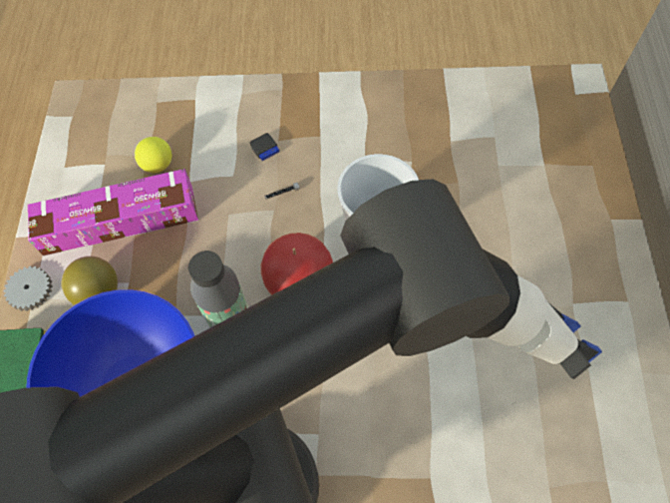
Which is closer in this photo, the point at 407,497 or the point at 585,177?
the point at 407,497

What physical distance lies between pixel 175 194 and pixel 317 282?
364 mm

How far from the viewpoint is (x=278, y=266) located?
619 mm

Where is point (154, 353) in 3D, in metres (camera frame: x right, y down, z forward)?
(-0.187, 0.106, 0.643)

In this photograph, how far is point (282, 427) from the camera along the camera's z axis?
479mm

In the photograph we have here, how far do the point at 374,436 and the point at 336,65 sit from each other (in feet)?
5.239

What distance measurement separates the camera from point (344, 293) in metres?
0.370

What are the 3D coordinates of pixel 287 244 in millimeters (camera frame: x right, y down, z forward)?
(-47, -8, 627)

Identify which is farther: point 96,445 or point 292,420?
point 292,420

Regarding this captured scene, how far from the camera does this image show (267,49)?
6.706 feet

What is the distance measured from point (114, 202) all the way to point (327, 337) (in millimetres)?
420

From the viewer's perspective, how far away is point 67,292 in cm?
63.3

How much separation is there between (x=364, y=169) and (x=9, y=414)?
43.1cm

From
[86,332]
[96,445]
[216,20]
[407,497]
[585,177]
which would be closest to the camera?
[96,445]

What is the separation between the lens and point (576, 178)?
0.736 m

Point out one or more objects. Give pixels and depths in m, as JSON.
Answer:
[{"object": "gear", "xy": [28, 288], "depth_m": 0.674}, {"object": "box", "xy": [112, 213], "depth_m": 0.681}, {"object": "plug", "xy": [264, 147], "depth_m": 0.751}, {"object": "bottle", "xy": [214, 287], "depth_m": 0.554}]

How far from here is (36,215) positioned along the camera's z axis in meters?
0.681

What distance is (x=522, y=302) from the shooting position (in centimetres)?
45.2
